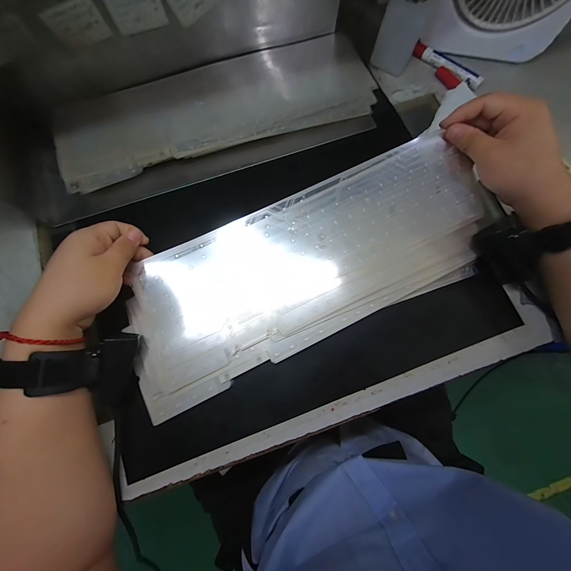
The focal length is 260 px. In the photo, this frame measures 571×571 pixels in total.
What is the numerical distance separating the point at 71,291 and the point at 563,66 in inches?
29.12

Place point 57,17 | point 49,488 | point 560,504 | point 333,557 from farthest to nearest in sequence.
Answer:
point 560,504, point 57,17, point 333,557, point 49,488

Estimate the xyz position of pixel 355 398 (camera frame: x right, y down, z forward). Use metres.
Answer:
(0.078, 0.126, 0.289)

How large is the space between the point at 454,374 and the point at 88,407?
0.39 m

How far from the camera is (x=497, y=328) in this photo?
1.019 feet

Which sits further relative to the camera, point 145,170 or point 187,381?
point 145,170

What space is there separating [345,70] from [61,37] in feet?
1.19

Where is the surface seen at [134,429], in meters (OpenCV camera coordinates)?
(-0.159, 0.152, 0.272)

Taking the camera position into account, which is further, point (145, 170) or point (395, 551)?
point (145, 170)

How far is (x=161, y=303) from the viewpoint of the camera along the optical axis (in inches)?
11.60

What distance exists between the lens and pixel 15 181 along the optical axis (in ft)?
1.06

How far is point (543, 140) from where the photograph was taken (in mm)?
243

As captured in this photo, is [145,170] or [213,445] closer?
[213,445]

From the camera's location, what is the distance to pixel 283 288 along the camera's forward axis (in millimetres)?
301

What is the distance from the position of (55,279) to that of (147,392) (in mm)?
141

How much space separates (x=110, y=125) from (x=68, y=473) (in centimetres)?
41.4

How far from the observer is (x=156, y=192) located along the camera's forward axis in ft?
1.21

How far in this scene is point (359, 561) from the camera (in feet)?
0.77

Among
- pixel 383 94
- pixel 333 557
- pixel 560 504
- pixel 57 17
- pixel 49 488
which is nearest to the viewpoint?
pixel 49 488

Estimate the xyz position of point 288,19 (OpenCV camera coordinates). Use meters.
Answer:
(0.004, -0.380, 0.369)

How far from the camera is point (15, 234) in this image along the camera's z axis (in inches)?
13.37

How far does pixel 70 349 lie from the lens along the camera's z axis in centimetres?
23.7

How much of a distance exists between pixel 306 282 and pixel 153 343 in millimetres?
184
